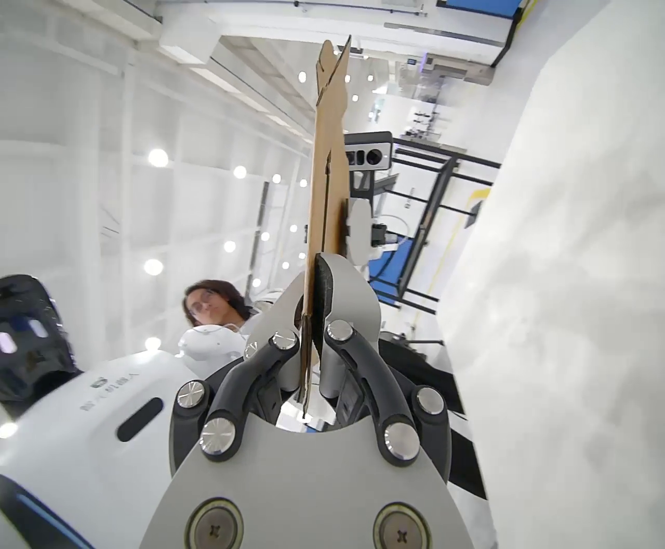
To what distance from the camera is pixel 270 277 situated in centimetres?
546.1

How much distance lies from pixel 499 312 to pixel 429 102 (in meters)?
5.426

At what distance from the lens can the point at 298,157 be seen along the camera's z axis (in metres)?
5.206

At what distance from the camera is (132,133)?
8.542 feet

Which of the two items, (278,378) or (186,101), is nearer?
(278,378)

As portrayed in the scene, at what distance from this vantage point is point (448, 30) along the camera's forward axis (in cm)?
308.3

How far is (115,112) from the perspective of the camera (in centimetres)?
243.2

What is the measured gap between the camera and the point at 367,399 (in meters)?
0.068

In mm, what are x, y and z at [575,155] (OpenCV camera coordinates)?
(336, -147, 287)

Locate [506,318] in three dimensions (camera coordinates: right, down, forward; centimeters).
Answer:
(27.4, 7.1, 34.1)

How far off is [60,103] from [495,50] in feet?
16.612

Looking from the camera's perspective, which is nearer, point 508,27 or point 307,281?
point 307,281

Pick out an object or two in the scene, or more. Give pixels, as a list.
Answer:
- carton (327, 171)

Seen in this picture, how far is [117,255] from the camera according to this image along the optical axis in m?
2.836

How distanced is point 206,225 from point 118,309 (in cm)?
154.4

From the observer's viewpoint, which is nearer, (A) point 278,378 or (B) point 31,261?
(A) point 278,378

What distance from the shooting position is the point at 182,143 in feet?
10.212

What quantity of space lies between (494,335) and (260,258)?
489.8 cm
